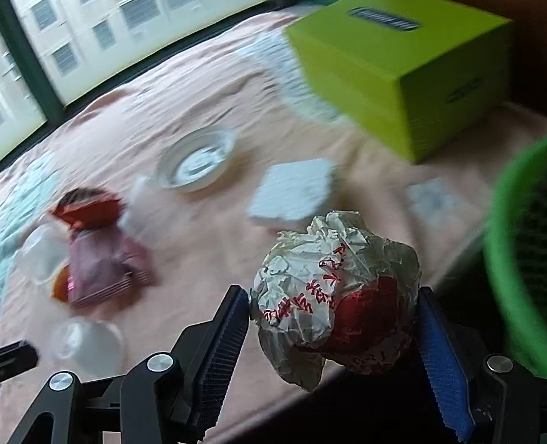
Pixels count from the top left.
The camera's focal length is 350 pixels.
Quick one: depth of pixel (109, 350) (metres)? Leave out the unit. 0.253
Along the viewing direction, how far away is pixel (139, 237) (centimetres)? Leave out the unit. 33.1
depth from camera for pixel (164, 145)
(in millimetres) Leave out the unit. 436
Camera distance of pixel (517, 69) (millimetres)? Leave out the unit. 264
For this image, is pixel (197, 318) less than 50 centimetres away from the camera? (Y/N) Y
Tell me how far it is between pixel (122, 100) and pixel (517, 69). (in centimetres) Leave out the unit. 64.9
